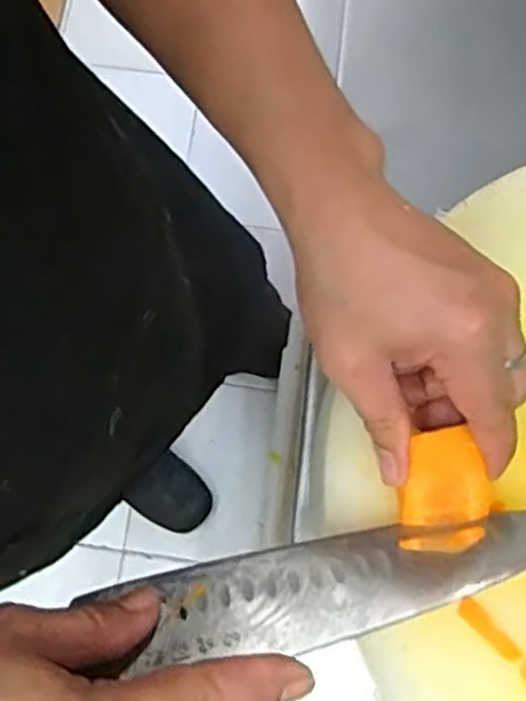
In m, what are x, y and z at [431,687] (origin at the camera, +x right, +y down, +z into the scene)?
(0.073, 0.144, 0.342)

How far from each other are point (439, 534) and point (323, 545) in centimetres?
5.1

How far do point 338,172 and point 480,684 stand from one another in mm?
232

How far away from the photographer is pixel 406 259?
0.292 m

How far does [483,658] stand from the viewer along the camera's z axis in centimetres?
34.6

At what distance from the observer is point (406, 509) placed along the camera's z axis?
336 millimetres

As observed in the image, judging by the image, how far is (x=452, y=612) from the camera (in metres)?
0.348

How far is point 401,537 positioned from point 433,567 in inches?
0.70

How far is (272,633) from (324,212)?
0.175 metres

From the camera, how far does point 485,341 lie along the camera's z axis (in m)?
0.286

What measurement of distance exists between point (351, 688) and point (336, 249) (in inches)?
17.31

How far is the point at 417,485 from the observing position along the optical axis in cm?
33.2

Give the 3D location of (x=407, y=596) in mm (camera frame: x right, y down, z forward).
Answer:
(60, 101, 326)

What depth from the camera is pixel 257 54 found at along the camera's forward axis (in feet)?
0.951

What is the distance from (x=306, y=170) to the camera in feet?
0.984

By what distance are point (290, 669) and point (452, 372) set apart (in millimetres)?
131

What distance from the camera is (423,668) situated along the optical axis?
0.344 m

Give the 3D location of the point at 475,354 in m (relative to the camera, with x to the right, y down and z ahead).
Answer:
(0.082, -0.001, 0.288)
